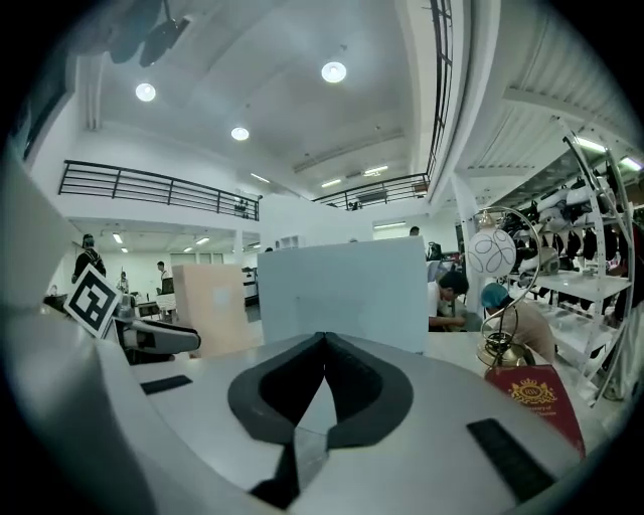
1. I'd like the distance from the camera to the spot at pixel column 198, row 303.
It's about 30.2 centimeters away.
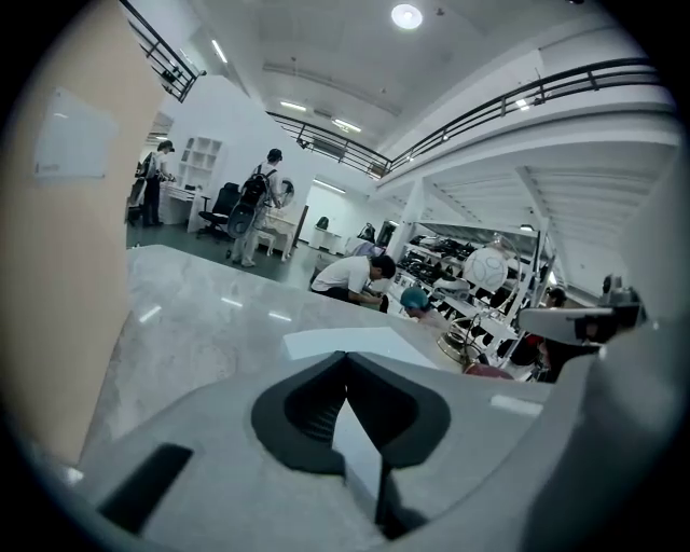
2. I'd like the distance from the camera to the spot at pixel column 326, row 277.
It's about 153.2 centimeters away.
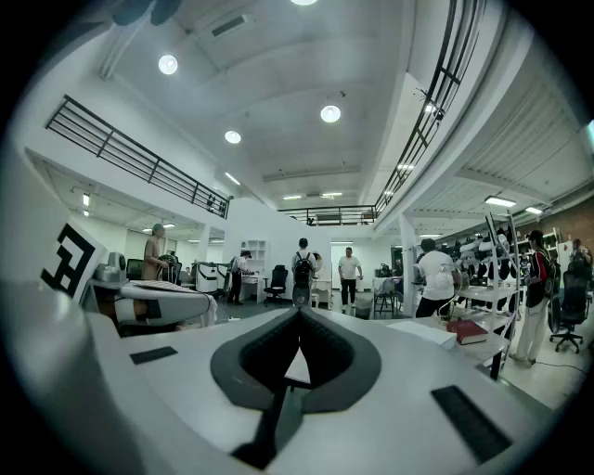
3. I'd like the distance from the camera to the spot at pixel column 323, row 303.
It's about 373.0 centimeters away.
